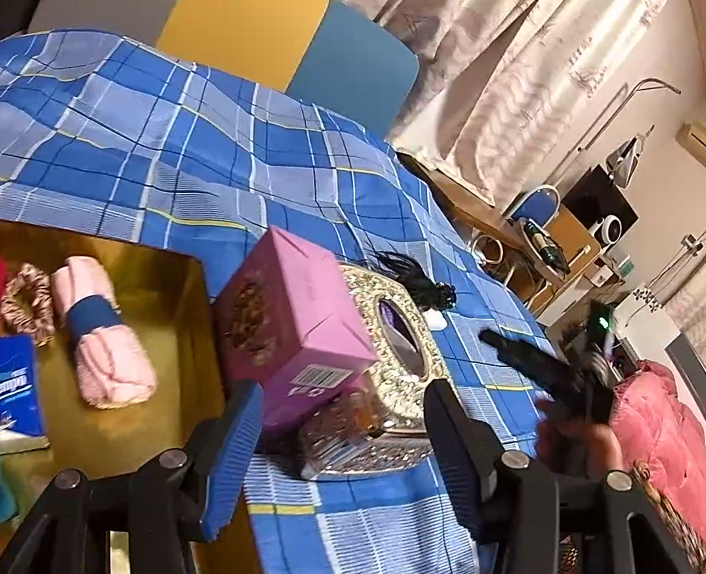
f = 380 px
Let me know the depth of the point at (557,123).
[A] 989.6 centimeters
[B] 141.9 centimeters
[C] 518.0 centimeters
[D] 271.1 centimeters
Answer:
[B] 141.9 centimeters
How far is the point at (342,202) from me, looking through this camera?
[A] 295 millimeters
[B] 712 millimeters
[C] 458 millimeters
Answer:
[B] 712 millimeters
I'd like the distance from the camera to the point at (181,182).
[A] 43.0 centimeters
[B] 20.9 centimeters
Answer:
[A] 43.0 centimeters
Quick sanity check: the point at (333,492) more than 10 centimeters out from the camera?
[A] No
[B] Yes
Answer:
[B] Yes
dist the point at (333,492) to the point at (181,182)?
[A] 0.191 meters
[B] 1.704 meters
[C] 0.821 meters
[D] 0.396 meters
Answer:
[D] 0.396 meters
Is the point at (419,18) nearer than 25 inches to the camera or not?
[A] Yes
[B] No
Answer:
[B] No
